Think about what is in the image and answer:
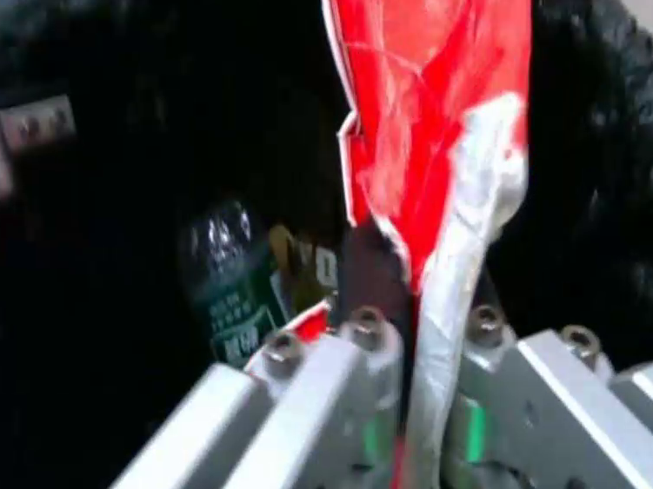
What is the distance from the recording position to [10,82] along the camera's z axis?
162 millimetres

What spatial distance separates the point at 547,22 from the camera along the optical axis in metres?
0.153

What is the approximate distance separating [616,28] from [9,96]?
8.67 inches

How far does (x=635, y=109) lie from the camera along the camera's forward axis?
138mm

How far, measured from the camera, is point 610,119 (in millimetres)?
146

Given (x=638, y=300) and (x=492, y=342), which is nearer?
(x=492, y=342)

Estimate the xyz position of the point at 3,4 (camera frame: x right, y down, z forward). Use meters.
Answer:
(-0.113, -0.064, 0.156)

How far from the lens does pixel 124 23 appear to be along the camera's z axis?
0.606 feet

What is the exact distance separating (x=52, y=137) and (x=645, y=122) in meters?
0.218

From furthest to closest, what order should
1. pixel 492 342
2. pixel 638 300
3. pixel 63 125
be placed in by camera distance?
1. pixel 63 125
2. pixel 638 300
3. pixel 492 342

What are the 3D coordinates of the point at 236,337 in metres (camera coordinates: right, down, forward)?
(-0.053, 0.042, 0.263)

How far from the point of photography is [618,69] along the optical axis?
14.1 cm

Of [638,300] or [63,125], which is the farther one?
[63,125]

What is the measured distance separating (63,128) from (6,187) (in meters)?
0.029

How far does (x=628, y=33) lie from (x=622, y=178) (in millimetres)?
39

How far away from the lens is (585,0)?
0.145m

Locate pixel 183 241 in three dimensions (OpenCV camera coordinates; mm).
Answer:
(-83, -2, 257)

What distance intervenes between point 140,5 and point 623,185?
0.664ft

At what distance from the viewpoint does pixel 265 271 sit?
0.872 ft

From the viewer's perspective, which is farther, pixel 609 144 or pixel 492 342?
pixel 609 144

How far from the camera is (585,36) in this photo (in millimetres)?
146

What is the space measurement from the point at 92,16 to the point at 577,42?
0.617 feet

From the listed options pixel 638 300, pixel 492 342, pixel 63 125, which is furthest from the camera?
pixel 63 125
